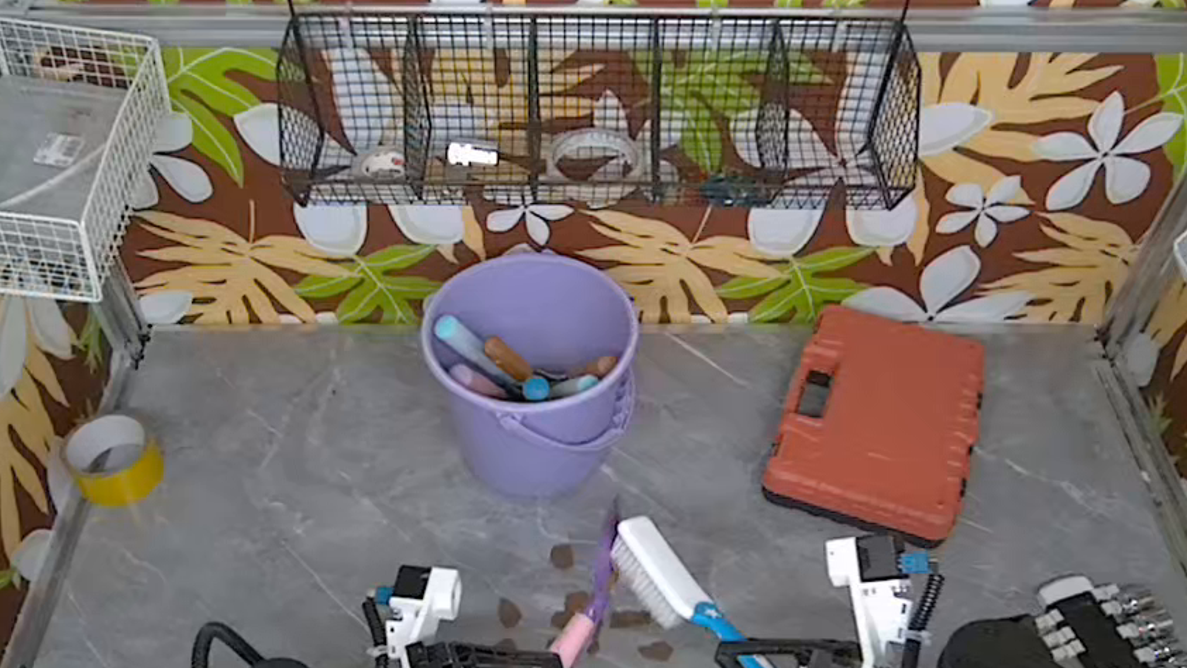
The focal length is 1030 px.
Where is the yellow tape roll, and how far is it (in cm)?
(112, 460), 111.4 cm
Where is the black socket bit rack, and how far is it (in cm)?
(1122, 637), 96.6 cm
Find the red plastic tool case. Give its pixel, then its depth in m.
(876, 427), 1.065 m
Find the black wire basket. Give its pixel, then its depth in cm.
(454, 89), 98.4 cm
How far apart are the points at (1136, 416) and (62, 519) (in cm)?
121.7
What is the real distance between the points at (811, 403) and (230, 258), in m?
0.679
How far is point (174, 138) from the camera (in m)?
1.083
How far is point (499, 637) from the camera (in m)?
0.981
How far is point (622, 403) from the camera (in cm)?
104.7
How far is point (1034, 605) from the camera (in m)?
0.996
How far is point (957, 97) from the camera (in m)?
1.027
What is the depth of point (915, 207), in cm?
113.5
